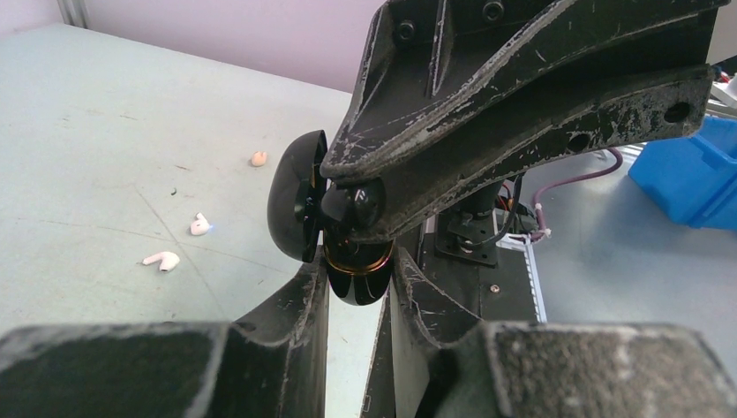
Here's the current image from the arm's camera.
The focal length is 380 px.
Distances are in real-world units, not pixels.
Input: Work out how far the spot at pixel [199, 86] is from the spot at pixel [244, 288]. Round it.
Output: ~42cm
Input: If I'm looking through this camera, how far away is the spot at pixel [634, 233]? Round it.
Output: ~51cm
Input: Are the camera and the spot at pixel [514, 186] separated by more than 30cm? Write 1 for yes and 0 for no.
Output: 1
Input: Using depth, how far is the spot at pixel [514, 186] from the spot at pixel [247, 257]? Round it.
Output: ~38cm
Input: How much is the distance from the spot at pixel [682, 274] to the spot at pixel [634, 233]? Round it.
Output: ~7cm
